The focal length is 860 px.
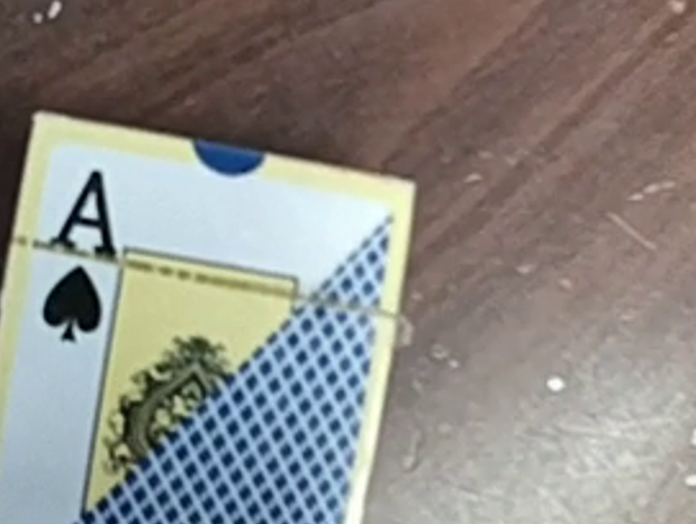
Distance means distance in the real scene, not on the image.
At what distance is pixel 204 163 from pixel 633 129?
0.099 metres

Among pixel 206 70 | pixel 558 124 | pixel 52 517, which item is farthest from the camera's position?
pixel 558 124

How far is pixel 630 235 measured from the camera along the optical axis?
0.183m

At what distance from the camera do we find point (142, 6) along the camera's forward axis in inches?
6.13

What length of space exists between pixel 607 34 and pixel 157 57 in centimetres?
9.9

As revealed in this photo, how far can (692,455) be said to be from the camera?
0.185m

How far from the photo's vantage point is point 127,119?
6.06 inches

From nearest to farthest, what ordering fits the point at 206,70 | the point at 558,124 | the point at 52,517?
the point at 52,517
the point at 206,70
the point at 558,124

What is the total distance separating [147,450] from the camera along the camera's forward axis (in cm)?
13.2

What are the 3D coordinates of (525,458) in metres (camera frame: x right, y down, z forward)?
(0.037, 0.040, 0.173)

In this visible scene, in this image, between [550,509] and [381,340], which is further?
[550,509]

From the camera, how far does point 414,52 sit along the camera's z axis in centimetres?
17.1

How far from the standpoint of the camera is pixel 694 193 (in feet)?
0.618

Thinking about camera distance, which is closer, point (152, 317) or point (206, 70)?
point (152, 317)

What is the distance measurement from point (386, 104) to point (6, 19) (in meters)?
0.075

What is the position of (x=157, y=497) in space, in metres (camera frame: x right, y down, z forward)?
(-0.030, 0.038, 0.132)

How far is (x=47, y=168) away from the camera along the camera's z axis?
13.0 cm

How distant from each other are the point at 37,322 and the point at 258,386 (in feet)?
0.121

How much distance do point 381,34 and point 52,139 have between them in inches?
2.79

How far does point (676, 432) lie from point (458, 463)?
0.179 ft

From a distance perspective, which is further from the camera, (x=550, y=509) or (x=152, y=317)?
(x=550, y=509)

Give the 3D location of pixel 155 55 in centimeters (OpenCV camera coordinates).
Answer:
(-3.6, -3.9, 15.6)

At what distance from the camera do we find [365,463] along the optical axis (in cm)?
14.3
